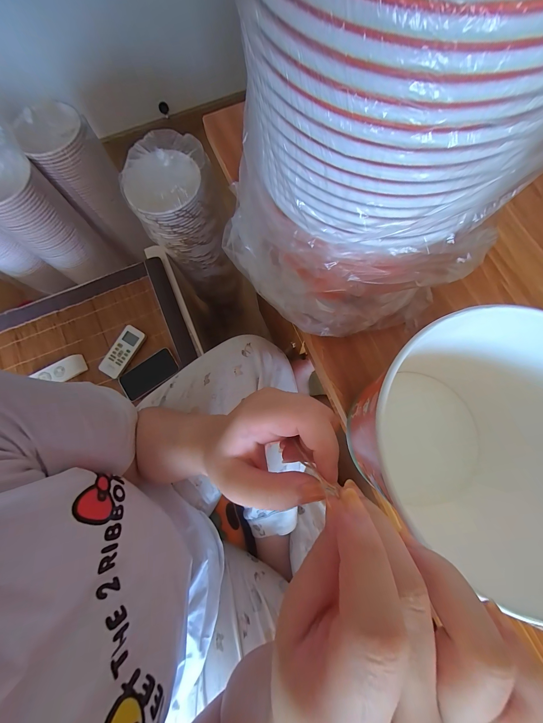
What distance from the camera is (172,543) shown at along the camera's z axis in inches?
12.36

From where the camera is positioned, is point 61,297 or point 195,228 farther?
point 61,297

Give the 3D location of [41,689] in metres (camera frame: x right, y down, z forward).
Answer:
(-0.149, 0.213, 0.168)

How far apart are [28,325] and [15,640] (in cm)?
73.5

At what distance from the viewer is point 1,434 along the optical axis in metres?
0.191

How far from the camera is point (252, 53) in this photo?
0.386 feet

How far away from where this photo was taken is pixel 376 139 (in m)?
0.109

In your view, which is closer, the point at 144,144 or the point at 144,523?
the point at 144,523

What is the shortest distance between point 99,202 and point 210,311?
0.462 meters

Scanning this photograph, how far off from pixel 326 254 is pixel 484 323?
0.113m

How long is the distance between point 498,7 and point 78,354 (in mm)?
796

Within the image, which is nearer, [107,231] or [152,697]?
[152,697]

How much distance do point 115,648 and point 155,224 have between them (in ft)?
2.190

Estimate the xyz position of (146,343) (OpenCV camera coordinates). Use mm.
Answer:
(-315, -46, 655)

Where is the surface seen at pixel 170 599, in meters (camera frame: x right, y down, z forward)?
(-0.108, 0.253, 0.276)

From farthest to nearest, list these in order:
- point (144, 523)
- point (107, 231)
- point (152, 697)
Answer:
point (107, 231) > point (144, 523) > point (152, 697)

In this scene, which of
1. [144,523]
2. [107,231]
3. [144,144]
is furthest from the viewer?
[107,231]

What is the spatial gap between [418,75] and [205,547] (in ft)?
1.667

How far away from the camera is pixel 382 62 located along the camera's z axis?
0.088m

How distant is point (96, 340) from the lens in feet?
2.173

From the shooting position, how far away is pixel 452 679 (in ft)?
0.296

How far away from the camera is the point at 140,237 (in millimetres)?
870

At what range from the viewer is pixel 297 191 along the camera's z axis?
153 mm
